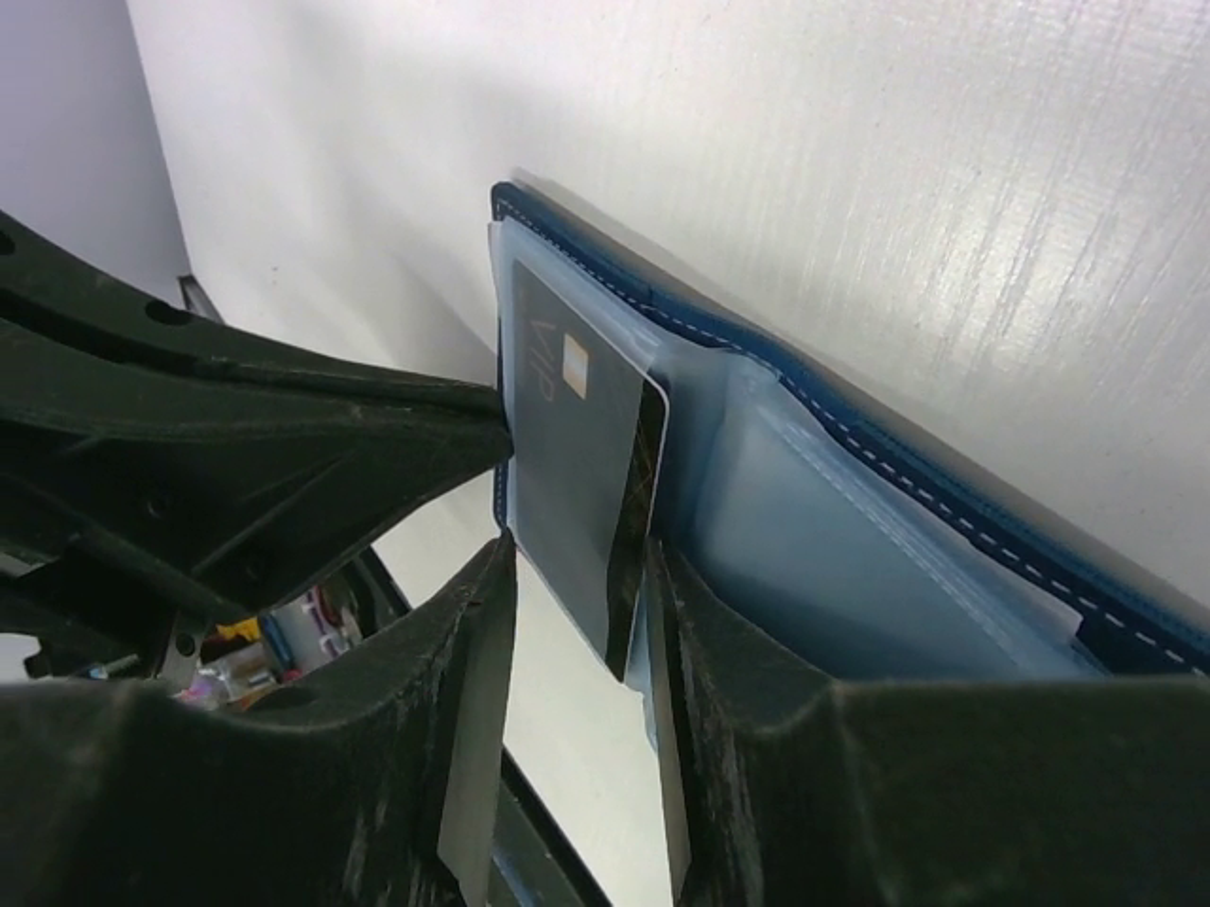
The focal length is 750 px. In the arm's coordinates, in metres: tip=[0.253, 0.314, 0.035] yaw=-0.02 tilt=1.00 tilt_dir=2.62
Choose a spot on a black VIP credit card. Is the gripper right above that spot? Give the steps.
Black VIP credit card: pixel (590, 414)
Spot straight below the gripper: (611, 542)
Offset right in the picture ≈ -0.005 m
Offset up in the picture ≈ 0.027 m
Picture right, in the arm's axes = (cos(yaw), sin(yaw)) = (cos(-0.02), sin(-0.02)) = (1.000, -0.020)
Picture up, in the arm's axes = (-sin(yaw), cos(yaw)) = (0.020, 1.000)
Move = offset right × picture right + offset up × picture up = -0.005 × (1.000, -0.020) + 0.027 × (0.020, 1.000) = (-0.004, 0.027) m
Goal = tip + move = (0.253, 0.314) + (-0.004, 0.027) = (0.249, 0.341) m
Distance to move = √((-0.004)² + 0.027²) = 0.027 m
Lined up (within 0.02 m)? 0.027 ≥ 0.02, so no
